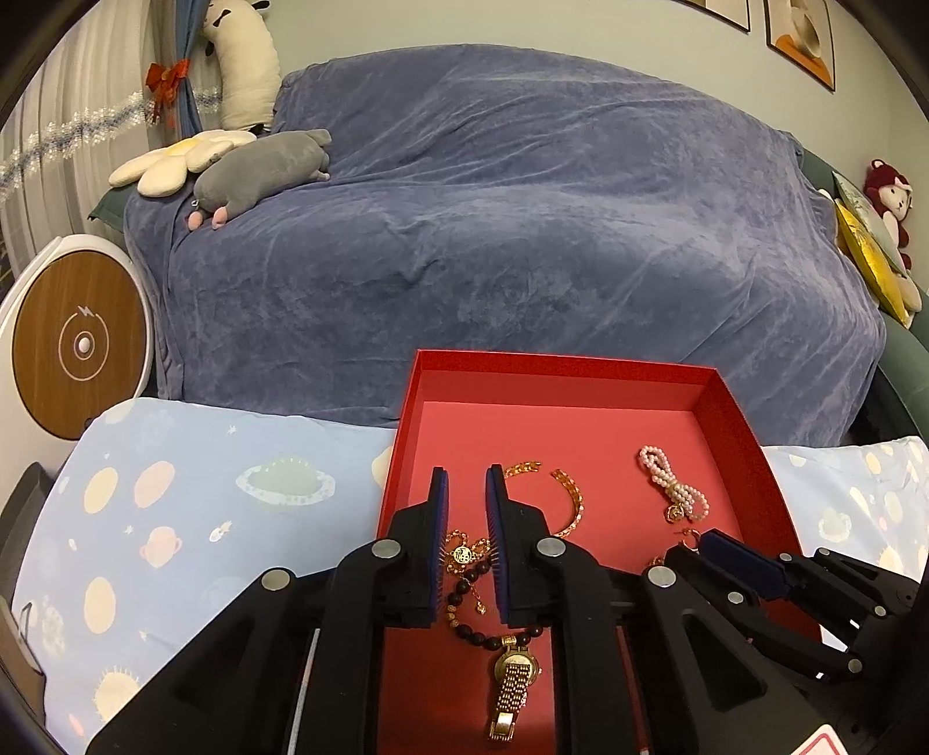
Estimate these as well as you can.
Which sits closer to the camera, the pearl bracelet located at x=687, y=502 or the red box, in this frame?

The pearl bracelet.

